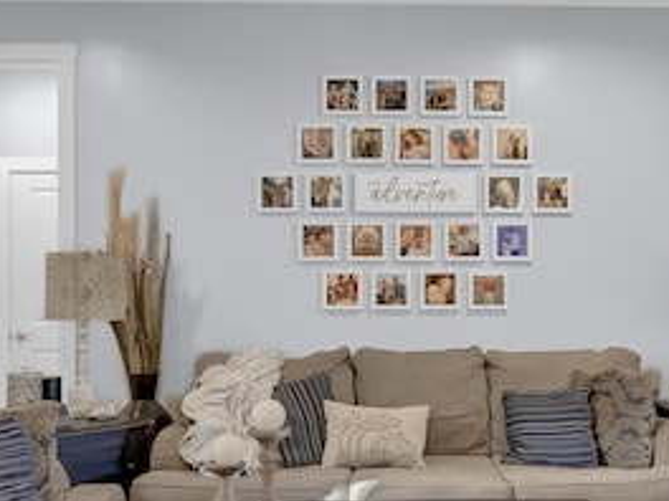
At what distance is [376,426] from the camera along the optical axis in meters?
3.56

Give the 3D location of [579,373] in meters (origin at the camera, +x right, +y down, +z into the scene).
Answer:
(1.17, 0.59, 3.72)

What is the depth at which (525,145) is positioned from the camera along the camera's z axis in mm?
4268

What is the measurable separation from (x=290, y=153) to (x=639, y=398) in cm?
217

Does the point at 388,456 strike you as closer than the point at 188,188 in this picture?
Yes

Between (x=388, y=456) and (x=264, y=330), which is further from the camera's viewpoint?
(x=264, y=330)

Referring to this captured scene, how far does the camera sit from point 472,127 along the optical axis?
169 inches

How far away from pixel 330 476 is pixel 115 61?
2482 mm

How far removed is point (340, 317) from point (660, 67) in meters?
2.18

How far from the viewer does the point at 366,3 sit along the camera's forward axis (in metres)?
4.37

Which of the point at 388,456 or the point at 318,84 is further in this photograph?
the point at 318,84

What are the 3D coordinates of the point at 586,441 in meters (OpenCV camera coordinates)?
(1.11, 0.84, 3.40)

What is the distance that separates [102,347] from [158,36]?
1656 mm

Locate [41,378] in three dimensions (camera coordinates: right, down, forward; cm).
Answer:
(-132, 60, 385)

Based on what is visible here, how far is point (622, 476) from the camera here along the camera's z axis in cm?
322

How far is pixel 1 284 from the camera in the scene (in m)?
5.68

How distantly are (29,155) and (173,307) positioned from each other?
1974mm

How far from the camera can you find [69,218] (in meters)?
4.39

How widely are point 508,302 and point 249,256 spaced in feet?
4.55

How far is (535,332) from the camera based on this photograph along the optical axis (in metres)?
4.21

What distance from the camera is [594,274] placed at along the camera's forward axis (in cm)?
421
